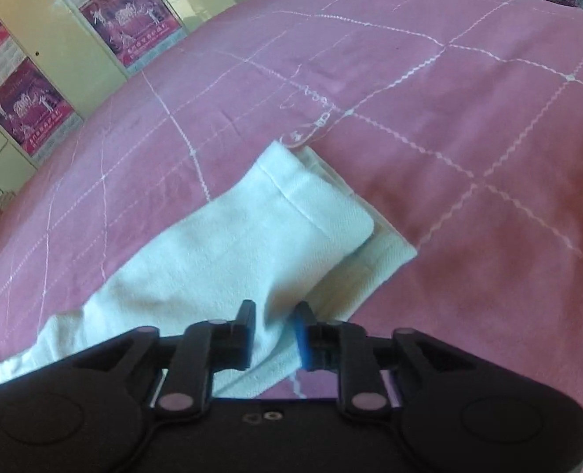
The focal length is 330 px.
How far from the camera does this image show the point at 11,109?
4.008 ft

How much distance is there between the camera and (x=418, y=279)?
15.4cm

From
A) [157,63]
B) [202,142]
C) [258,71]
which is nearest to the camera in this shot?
[202,142]

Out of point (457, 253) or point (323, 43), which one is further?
point (323, 43)

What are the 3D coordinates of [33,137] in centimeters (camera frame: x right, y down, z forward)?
(-148.4, -57.1, 139.2)

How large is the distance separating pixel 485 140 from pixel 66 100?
1.967 meters

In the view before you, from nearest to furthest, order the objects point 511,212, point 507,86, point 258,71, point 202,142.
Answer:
point 511,212 → point 507,86 → point 202,142 → point 258,71

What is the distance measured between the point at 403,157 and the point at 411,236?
2.74 inches

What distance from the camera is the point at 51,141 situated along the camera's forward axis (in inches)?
57.78

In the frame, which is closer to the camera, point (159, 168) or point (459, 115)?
point (459, 115)

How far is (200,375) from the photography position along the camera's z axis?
0.217ft

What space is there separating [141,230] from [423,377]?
0.332m

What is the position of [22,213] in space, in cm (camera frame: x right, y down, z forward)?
(-86.0, -7.2, 78.7)

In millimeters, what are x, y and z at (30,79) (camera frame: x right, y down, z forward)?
(-1418, -863, 1204)

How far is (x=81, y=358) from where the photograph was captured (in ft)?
0.219

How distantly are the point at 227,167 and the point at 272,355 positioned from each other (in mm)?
220

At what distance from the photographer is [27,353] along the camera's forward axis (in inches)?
11.18

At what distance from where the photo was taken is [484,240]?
0.482 feet

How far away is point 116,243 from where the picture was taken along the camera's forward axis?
1.132ft

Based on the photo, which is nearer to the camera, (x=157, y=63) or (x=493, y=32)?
(x=493, y=32)

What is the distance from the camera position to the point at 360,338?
0.089 m

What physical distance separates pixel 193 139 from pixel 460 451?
42.2cm

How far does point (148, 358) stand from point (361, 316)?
108mm
